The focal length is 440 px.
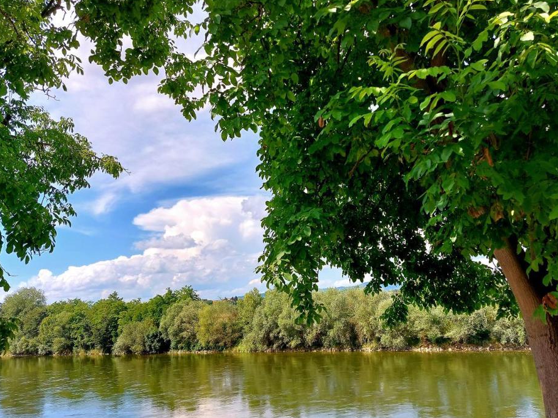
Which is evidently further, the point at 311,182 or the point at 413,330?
the point at 413,330

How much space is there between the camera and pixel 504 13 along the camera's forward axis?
7.53 feet

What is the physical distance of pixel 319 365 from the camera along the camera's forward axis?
1236 inches

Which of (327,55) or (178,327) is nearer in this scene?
(327,55)

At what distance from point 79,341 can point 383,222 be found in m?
66.7

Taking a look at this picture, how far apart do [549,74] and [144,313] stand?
219 ft

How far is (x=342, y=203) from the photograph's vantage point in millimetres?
5894

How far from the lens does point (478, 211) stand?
301cm

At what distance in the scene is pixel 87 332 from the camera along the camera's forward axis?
63.3 metres

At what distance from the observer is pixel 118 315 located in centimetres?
6419

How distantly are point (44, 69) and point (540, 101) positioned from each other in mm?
5175

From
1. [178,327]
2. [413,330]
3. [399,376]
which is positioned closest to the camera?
[399,376]

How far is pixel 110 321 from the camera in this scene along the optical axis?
208 feet

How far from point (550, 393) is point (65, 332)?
7078cm

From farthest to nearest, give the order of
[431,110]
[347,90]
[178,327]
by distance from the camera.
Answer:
[178,327], [347,90], [431,110]

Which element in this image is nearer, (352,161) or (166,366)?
(352,161)

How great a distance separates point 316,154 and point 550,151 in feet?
8.13

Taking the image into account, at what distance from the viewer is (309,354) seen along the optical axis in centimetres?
4048

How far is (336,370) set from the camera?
93.0 feet

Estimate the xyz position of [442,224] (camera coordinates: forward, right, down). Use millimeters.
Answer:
(4717, 1790, 172)

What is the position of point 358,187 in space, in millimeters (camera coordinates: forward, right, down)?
(5142, 941, -244)

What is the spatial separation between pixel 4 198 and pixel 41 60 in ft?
5.57

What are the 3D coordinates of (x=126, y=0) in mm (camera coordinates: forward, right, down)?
(4872, -1592, -2189)
